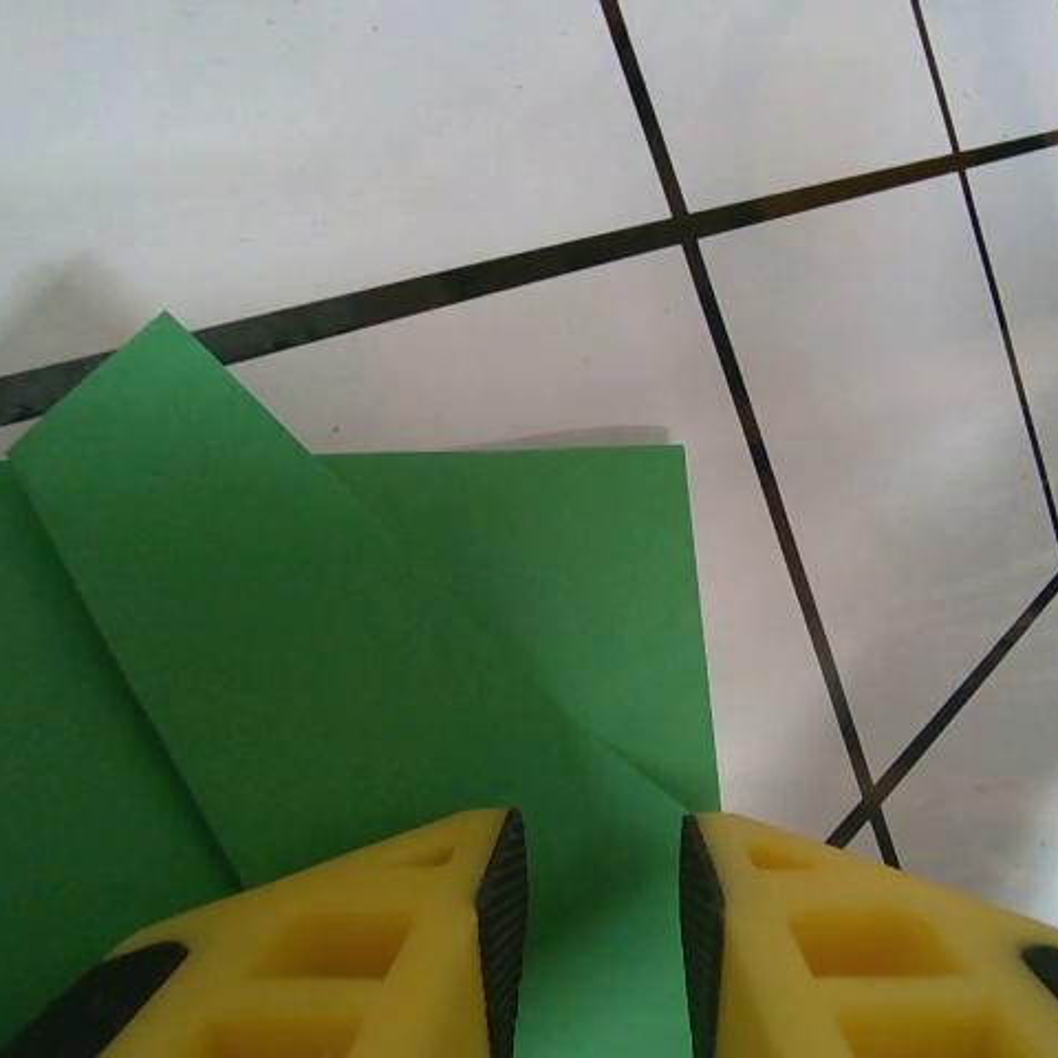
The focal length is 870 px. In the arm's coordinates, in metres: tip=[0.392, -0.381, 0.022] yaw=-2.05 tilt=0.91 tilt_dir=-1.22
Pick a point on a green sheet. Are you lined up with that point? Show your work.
Green sheet: pixel (596, 638)
Going straight down, the gripper lands at: (551, 840)
Error right in the image: about 0.007 m
Error up in the image: about 0.023 m
Image right, in the arm's axes = (cos(yaw), sin(yaw)) = (cos(-2.05), sin(-2.05)) = (-0.461, -0.887)
Image up, in the arm's axes = (-sin(yaw), cos(yaw)) = (0.887, -0.461)
Move = error right * image right + error up * image up = 0.007 * (-0.461, -0.887) + 0.023 * (0.887, -0.461) = (0.017, -0.017) m
New position = tip + move = (0.392, -0.381) + (0.017, -0.017) = (0.409, -0.398) m
Distance to move = sqrt(0.017^2 + (-0.017)^2) = 0.024 m
Lined up (within 0.02 m)? 0.024 >= 0.02, so no
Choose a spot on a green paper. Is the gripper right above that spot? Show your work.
Green paper: pixel (336, 706)
Going straight down, the gripper lands at: (551, 840)
Error right in the image: about -0.026 m
Error up in the image: about 0.016 m
Image right, in the arm's axes = (cos(yaw), sin(yaw)) = (cos(-2.05), sin(-2.05)) = (-0.461, -0.887)
Image up, in the arm's axes = (-sin(yaw), cos(yaw)) = (0.887, -0.461)
Move = error right * image right + error up * image up = -0.026 * (-0.461, -0.887) + 0.016 * (0.887, -0.461) = (0.026, 0.016) m
New position = tip + move = (0.392, -0.381) + (0.026, 0.016) = (0.418, -0.365) m
Distance to move = sqrt(0.026^2 + 0.016^2) = 0.031 m
Lined up (within 0.02 m)? 0.031 >= 0.02, so no
